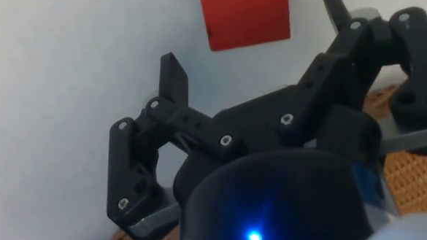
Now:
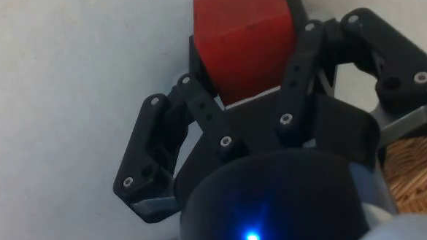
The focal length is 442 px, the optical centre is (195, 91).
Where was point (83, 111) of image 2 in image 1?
[80, 66]
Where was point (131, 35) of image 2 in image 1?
out of view
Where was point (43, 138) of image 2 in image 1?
[40, 92]
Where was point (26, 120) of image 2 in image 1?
[24, 72]
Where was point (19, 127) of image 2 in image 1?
[17, 79]
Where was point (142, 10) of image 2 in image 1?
out of view
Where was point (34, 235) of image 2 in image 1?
[25, 194]
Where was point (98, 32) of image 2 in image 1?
out of view
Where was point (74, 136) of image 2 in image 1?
[69, 91]
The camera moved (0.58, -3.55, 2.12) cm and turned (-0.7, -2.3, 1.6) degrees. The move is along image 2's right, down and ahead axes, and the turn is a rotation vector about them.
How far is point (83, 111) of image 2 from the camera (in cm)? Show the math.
Match in image 1: (80, 66)
Lens distortion: small
With the camera's turn undone = (80, 66) rotated by (0.7, 2.3, -1.6) degrees = (98, 64)
Shift in y = 64 - 111 = -47 px
Pixels from centre = 64 - 91 = -27 px
Depth = (focal length * move down - pixels from centre * move ahead) / shift = (442 * (-3.55) - (-27) * 2.12) / (-47) = (-1569.1 - (-57.24)) / (-47) = -1511.86 / (-47) = 32.2 cm
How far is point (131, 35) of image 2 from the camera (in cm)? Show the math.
Match in image 1: out of view, so can't triangulate
Depth by eye: about 27.6 cm
